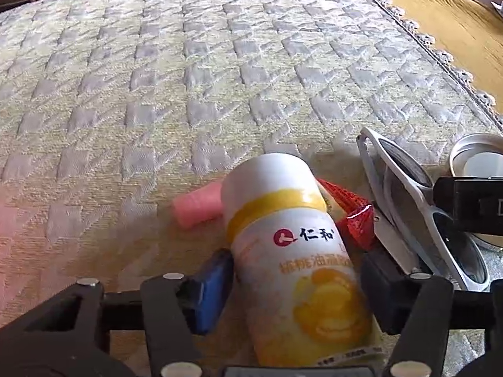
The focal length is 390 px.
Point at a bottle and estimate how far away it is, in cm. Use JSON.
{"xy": [307, 314], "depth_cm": 11.4}
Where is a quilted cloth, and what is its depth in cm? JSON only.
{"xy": [84, 108], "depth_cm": 25.1}
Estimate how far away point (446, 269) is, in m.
0.16
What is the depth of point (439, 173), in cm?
22.8
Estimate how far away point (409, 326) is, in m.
0.07
